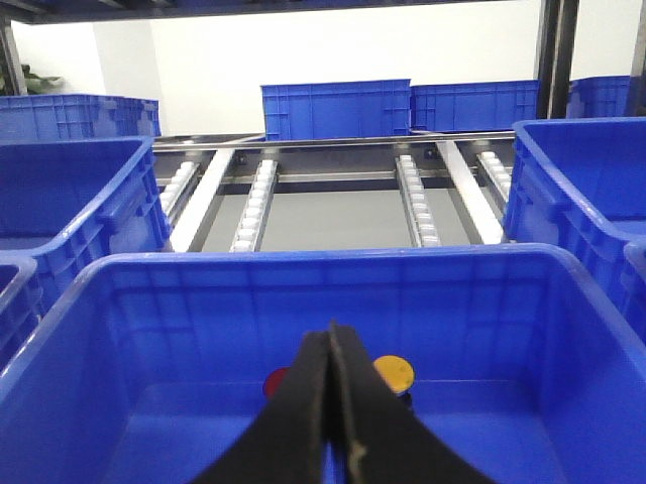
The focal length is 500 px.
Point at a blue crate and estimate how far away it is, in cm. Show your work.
Pixel: (368, 108)
Opposite edges: (265, 113), (409, 107)
Apparent size = sqrt((409 - 265)^2 + (113 - 107)^2) = 144 px
True size ≈ 42.4 cm
Distance from the camera = focal length * true size / apparent size = 500 * 42.4 / 144 = 147.2 cm
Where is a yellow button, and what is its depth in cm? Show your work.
Pixel: (396, 370)
Opposite edges: (384, 355), (409, 387)
Apparent size = sqrt((409 - 384)^2 + (387 - 355)^2) = 41 px
True size ≈ 3.6 cm
Distance from the camera = focal length * true size / apparent size = 500 * 3.6 / 41 = 43.9 cm
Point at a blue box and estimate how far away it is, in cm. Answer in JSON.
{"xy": [480, 106], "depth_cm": 180.9}
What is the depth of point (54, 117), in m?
1.45
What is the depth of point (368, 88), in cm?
145.1
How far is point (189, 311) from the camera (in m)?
0.48
